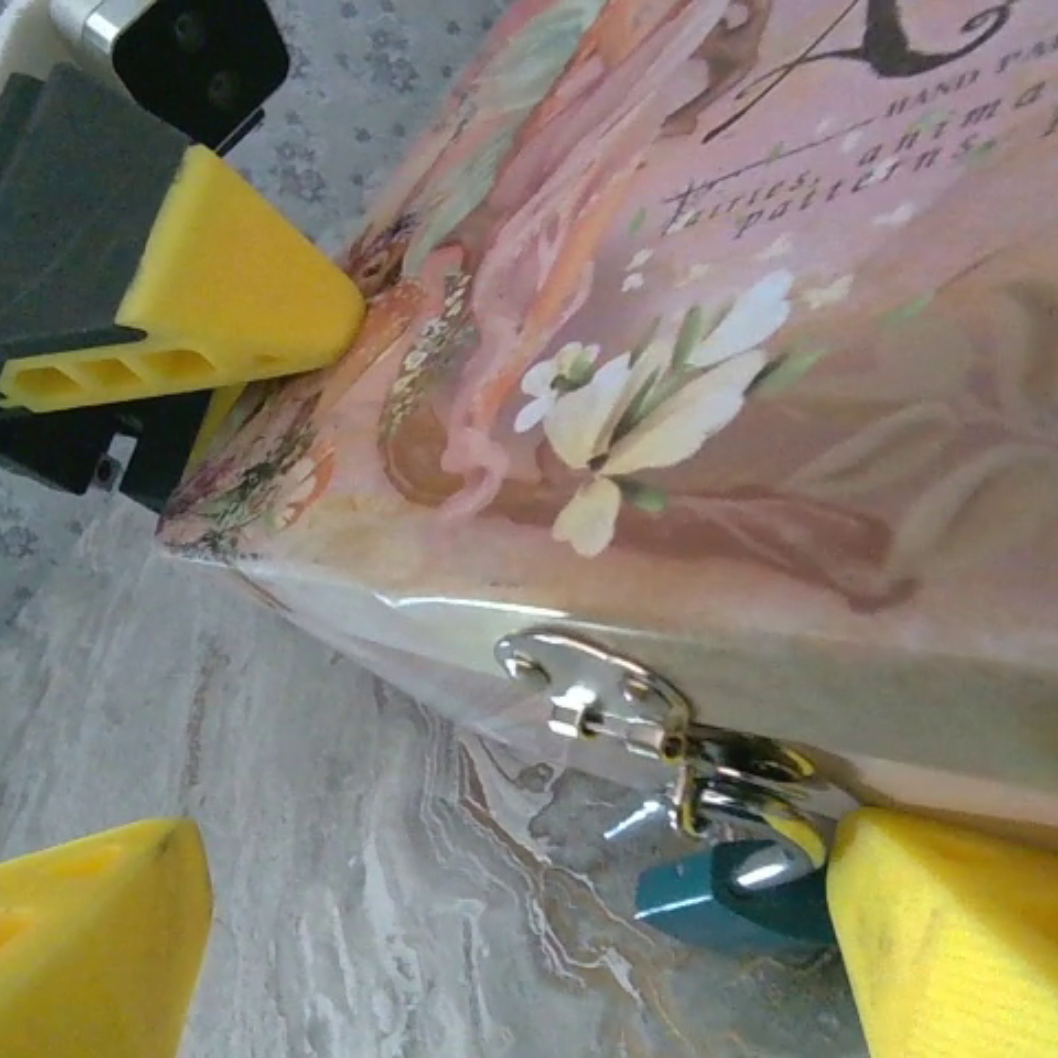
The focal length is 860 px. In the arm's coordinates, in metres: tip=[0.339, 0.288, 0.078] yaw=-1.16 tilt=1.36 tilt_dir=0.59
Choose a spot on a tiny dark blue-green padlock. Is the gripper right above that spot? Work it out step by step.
Tiny dark blue-green padlock: pixel (739, 898)
Where the gripper would land: (783, 1014)
Gap right in the picture ≈ 0.010 m, after correcting for the viewing angle (in raw pixels, the point is left of the landing spot)
Gap up in the picture ≈ 0.005 m
Picture right, in the arm's axes = (cos(yaw), sin(yaw)) = (cos(-1.16), sin(-1.16)) = (0.399, -0.917)
Picture up, in the arm's axes = (-sin(yaw), cos(yaw)) = (0.917, 0.399)
Move = gap right * picture right + gap up * picture up = 0.010 * (0.399, -0.917) + 0.005 * (0.917, 0.399) = (0.009, -0.007) m
Target = tip + move = (0.339, 0.288) + (0.009, -0.007) = (0.348, 0.281) m
Length of the move = sqrt(0.009^2 + (-0.007)^2) = 0.011 m
Lined up (within 0.02 m)? 0.011 < 0.02, so yes
